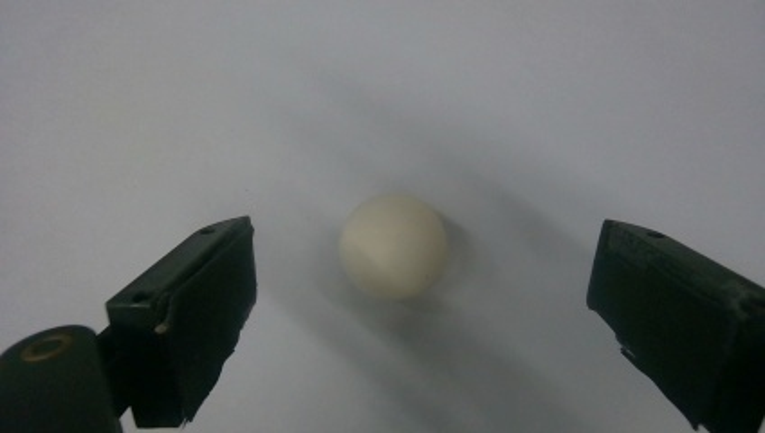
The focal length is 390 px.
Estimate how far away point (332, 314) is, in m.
0.165
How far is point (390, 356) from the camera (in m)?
0.160
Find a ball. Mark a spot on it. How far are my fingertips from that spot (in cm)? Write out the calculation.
Where the fingertips would meet: pixel (412, 239), depth ≈ 11.2 cm
Ball: pixel (394, 246), depth ≈ 13.5 cm
Ahead = object depth − fingertip depth = 13.5 − 11.2 = 2.3 cm
Right of the fingertips ≈ -0.5 cm
Down from the fingertips ≈ 0.4 cm
Distance = √(ahead² + right² + down²) = √(2.3² + (-0.5)² + 0.4²) = 2.4 cm
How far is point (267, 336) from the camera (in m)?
0.163
